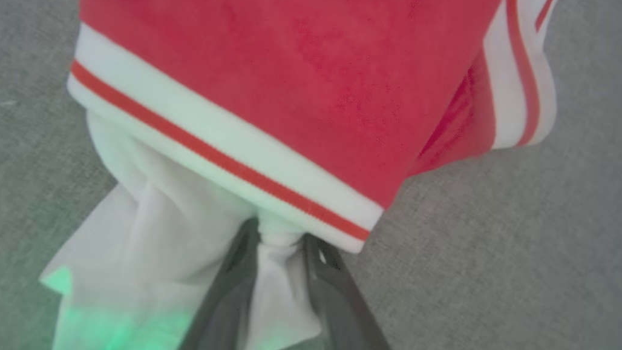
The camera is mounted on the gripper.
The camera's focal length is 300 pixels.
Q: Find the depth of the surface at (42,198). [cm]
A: I'd estimate 8.3cm.
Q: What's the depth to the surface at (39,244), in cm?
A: I'd estimate 8.2cm.
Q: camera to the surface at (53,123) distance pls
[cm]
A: I'd estimate 8.4cm.
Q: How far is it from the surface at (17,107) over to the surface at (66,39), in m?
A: It comes to 0.026m.
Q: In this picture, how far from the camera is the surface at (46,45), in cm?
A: Close to 8.5cm.
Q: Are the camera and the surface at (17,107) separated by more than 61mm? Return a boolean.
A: True
